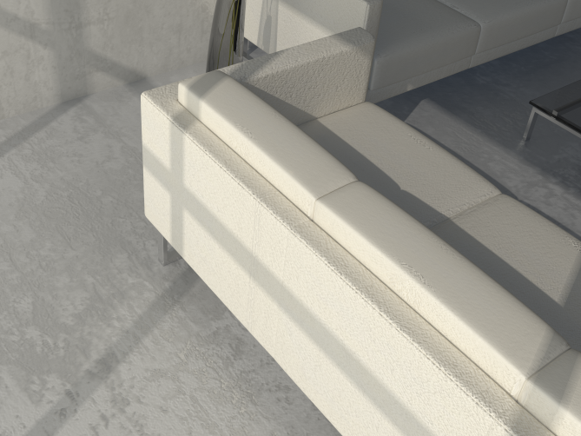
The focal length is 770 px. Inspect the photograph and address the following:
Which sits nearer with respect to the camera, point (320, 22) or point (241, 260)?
point (241, 260)

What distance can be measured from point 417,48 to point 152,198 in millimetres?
1235

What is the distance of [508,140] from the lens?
3.10m

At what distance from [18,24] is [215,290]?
1349mm

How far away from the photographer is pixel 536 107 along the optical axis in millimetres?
2955

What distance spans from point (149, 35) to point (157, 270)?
1191 mm

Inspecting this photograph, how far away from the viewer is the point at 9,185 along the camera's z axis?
2.60 meters

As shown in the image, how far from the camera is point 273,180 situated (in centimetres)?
177

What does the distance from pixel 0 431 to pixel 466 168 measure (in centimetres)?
145

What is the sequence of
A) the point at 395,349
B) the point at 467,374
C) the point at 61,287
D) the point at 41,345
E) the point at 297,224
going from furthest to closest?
the point at 61,287 → the point at 41,345 → the point at 297,224 → the point at 395,349 → the point at 467,374

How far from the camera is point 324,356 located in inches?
68.2

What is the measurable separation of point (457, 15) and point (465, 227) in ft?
4.35

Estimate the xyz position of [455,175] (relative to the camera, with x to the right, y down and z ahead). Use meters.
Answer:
(0.47, -0.12, 2.23)

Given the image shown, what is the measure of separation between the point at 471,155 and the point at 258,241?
1.45m

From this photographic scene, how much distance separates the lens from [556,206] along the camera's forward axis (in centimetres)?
279

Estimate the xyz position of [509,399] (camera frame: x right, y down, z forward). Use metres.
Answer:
(0.38, 0.31, 1.38)

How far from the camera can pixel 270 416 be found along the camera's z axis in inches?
78.8

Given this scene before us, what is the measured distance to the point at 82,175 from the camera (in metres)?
2.68

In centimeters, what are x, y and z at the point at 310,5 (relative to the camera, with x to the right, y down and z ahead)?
(7, -78, 282)

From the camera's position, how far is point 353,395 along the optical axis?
1690 millimetres

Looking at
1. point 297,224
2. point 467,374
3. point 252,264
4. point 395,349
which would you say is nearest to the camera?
point 467,374

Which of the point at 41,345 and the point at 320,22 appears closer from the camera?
the point at 41,345

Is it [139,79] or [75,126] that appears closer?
[75,126]
